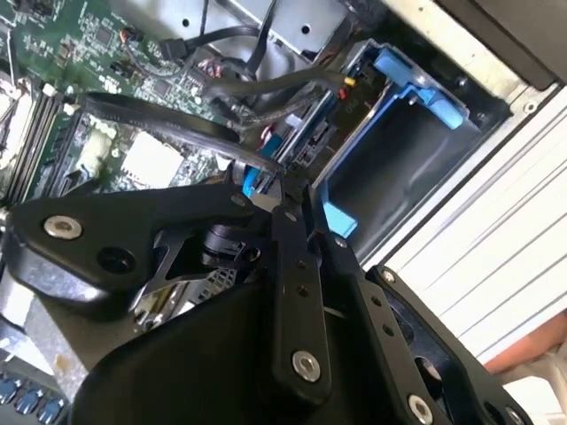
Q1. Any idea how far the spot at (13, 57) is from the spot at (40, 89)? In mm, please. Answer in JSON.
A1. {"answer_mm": 30}

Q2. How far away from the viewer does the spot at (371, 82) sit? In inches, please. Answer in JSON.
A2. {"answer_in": 6}

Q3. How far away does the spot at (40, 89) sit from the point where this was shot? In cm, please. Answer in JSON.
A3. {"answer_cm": 29}

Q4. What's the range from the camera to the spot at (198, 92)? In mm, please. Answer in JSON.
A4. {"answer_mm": 297}

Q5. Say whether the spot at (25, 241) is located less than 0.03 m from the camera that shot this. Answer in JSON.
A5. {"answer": false}

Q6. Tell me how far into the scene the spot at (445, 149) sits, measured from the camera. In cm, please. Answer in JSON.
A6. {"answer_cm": 19}

